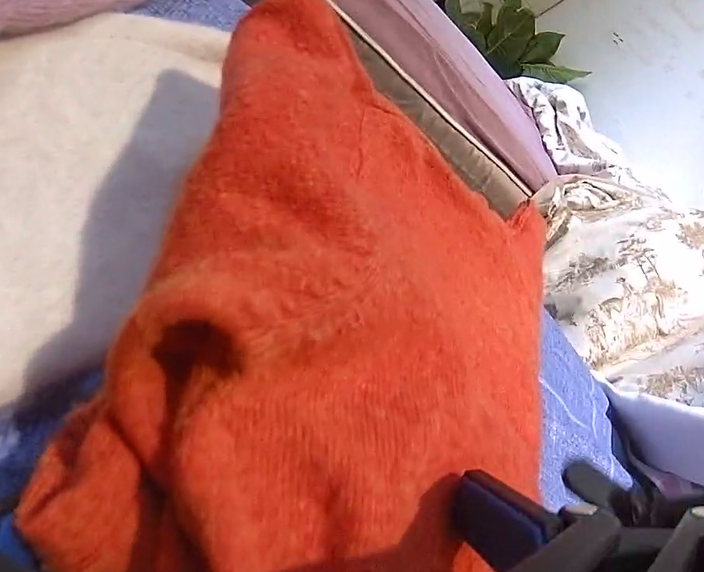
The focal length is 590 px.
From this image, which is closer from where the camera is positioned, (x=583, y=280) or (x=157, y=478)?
(x=157, y=478)

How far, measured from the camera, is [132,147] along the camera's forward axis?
16.8 cm

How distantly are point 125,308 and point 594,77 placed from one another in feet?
6.882

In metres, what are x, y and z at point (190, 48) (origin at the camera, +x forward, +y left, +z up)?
(0.216, 0.062, 0.097)

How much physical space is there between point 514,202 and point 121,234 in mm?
948

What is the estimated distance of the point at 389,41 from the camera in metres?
0.771

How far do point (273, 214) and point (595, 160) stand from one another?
1463 millimetres

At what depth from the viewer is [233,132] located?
150 mm

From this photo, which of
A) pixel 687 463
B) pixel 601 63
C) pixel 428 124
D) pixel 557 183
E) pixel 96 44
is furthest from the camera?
pixel 601 63

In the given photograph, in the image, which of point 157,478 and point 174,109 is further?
point 174,109

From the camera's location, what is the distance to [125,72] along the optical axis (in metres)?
0.180

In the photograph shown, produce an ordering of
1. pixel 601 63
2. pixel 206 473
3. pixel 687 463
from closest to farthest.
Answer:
pixel 206 473
pixel 687 463
pixel 601 63

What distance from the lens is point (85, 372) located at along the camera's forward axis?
12.3cm

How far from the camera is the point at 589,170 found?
138.1 cm

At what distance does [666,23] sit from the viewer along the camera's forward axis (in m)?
1.757

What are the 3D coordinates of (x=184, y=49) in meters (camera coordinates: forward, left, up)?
(0.213, 0.064, 0.096)

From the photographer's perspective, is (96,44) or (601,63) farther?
(601,63)

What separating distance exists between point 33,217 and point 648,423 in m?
0.624

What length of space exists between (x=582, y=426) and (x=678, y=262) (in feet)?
1.994

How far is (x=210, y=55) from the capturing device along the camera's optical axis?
0.741 feet

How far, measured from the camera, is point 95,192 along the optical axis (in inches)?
5.83

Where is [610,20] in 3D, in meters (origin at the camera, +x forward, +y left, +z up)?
(1.949, -1.027, 1.034)

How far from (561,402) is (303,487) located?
1.220 ft
